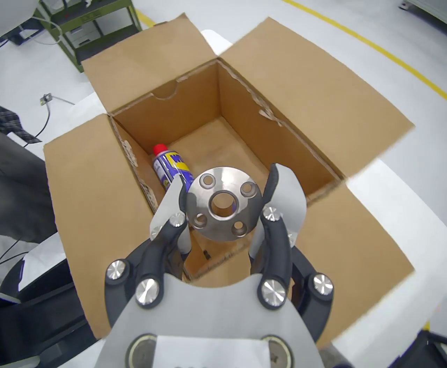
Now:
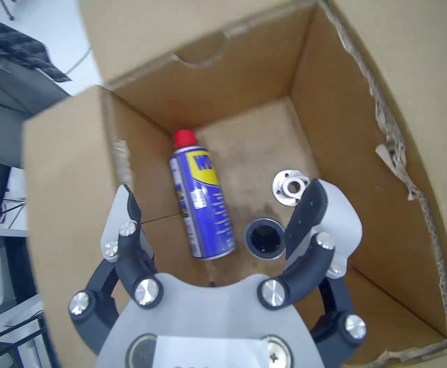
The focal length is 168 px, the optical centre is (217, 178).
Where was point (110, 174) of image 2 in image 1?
[123, 155]
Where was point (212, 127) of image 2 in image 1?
[177, 143]
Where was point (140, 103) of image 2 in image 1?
[129, 126]
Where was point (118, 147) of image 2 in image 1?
[124, 144]
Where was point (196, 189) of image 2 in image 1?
[176, 173]
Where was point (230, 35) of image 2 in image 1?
[179, 81]
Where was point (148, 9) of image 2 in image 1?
[132, 73]
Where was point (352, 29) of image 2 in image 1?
[234, 69]
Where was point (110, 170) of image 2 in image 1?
[123, 153]
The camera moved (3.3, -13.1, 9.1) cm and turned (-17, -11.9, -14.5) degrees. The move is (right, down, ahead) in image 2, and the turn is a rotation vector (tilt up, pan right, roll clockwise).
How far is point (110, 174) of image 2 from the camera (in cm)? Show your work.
In image 1: (123, 155)
Lens distortion: small
With the camera's turn undone = (123, 155) rotated by (17, 11.9, 14.5) degrees = (172, 86)
Shift in y = 86 - 174 = -88 px
Pixels from centre = 86 - 178 = -92 px
Depth = (focal length * move down - pixels from centre * move ahead) / shift = (168 * (-13.1) - (-92) * 9.1) / (-88) = (-2200.8 - (-837.2)) / (-88) = -1363.6 / (-88) = 15.5 cm
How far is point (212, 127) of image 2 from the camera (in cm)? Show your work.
In image 1: (177, 143)
Lens distortion: small
With the camera's turn undone = (177, 143) rotated by (17, 11.9, 14.5) degrees = (228, 82)
Shift in y = 82 - 127 = -45 px
Pixels from centre = 82 - 178 = -96 px
Depth = (focal length * move down - pixels from centre * move ahead) / shift = (168 * (-13.1) - (-96) * 9.1) / (-45) = (-2200.8 - (-873.6)) / (-45) = -1327.2 / (-45) = 29.5 cm
